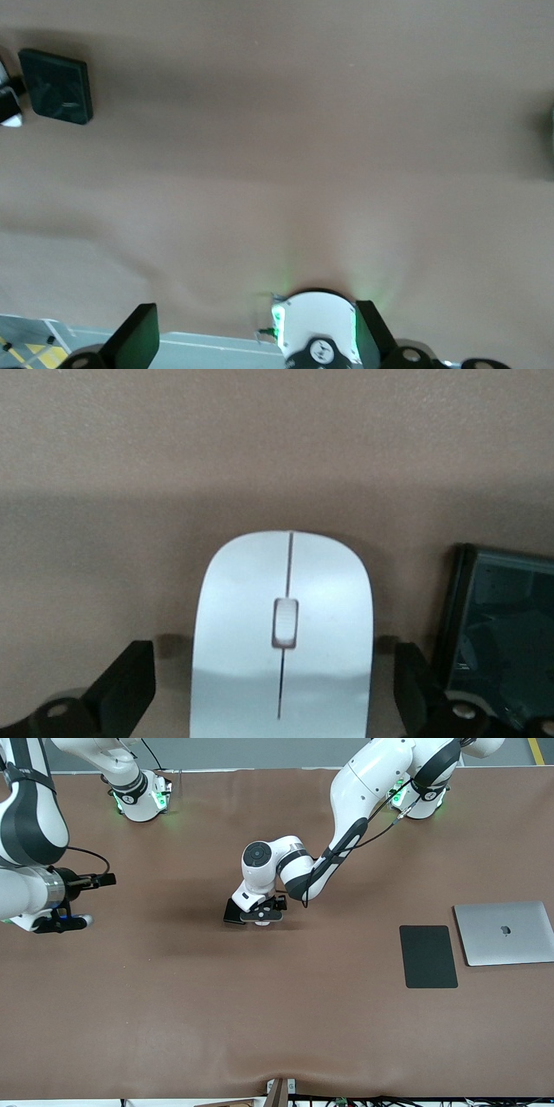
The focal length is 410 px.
Vertically, in the gripper's view, how far is the white mouse @ column 285, row 647 from the jaws' center line?
[A] up 2.6 cm
[B] down 2.6 cm
Answer:
A
What's the left-right separation from the fingertips to the white mouse @ column 285, row 647? Use cm.
Answer:
right 0.6 cm
